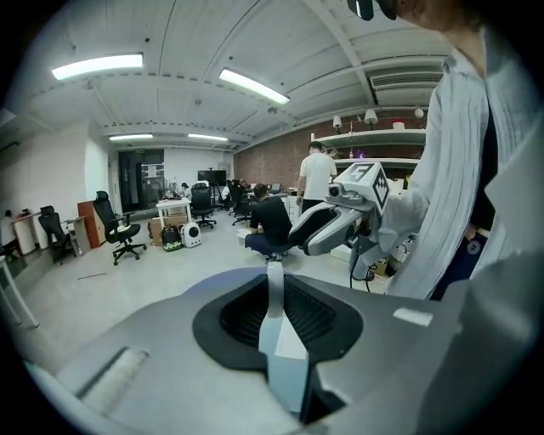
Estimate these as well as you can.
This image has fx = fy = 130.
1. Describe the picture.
A fisheye view from a gripper shows an open office with desks, chairs and several people, with someone at the right holding another gripper-like device.
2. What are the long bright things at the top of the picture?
They are ceiling lights.
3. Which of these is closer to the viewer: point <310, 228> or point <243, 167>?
point <310, 228>
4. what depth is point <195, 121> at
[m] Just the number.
2.73
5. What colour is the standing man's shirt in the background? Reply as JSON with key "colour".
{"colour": "white"}
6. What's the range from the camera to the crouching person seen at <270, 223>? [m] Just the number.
1.49
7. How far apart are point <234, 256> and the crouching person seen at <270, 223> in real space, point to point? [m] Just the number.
0.81
